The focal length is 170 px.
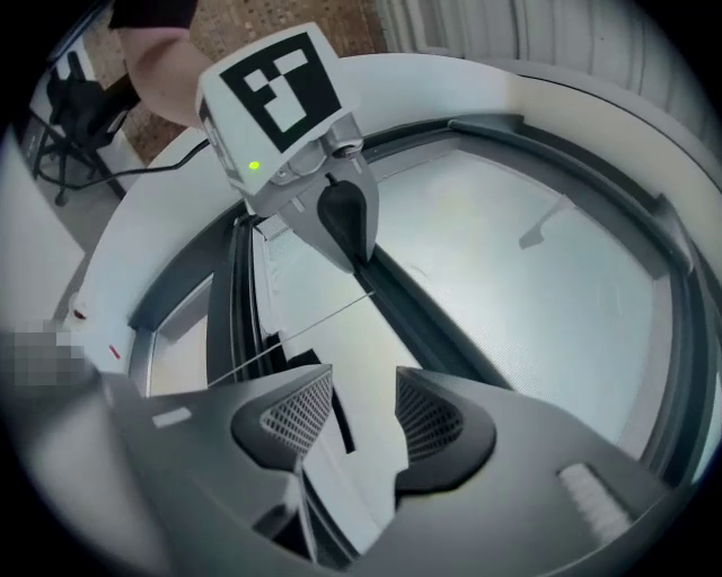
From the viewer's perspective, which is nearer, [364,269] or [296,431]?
[296,431]

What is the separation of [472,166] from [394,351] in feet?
1.864

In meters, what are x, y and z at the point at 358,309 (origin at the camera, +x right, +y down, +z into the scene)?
(-0.009, 0.038, 0.245)

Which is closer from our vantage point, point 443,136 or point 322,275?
point 322,275

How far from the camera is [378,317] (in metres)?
0.230

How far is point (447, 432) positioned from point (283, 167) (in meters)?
0.176

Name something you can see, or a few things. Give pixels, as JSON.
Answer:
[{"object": "bar", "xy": [451, 337]}]

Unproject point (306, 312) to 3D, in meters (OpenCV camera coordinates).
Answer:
(-0.093, 0.048, 0.263)

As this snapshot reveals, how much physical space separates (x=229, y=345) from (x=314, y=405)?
17.4cm

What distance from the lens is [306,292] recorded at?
0.936 feet

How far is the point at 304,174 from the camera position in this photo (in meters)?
0.104

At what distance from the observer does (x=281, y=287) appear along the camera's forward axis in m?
0.305

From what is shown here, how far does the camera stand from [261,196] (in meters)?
0.103

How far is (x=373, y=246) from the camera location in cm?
18.1

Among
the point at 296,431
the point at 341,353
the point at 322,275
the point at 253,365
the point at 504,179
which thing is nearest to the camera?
the point at 296,431

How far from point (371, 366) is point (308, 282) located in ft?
0.597

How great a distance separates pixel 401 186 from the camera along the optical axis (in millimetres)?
406

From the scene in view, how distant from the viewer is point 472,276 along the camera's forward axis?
0.747 ft
